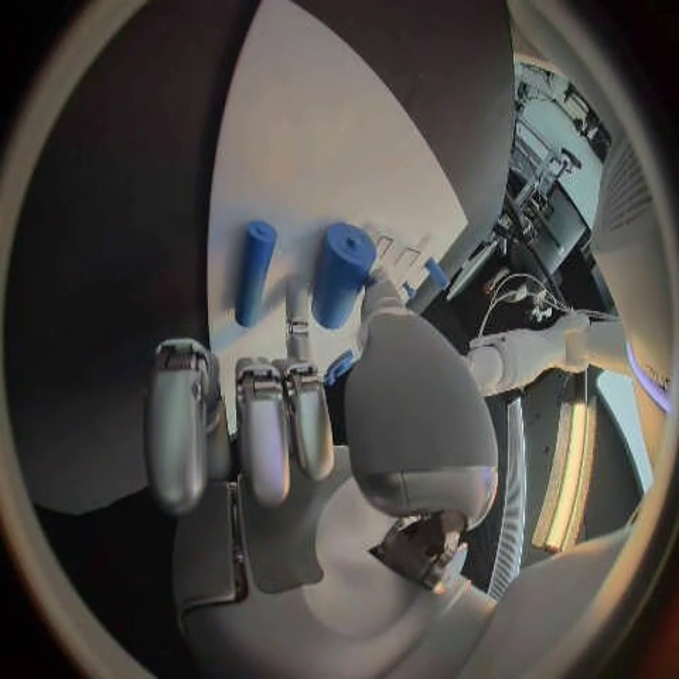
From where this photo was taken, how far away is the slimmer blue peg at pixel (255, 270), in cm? 8.0
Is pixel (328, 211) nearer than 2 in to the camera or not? no
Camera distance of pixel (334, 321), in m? 0.139
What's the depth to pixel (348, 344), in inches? 13.3
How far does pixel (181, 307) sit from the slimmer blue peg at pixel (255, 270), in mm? 53
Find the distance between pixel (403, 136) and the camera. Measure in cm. 8.5
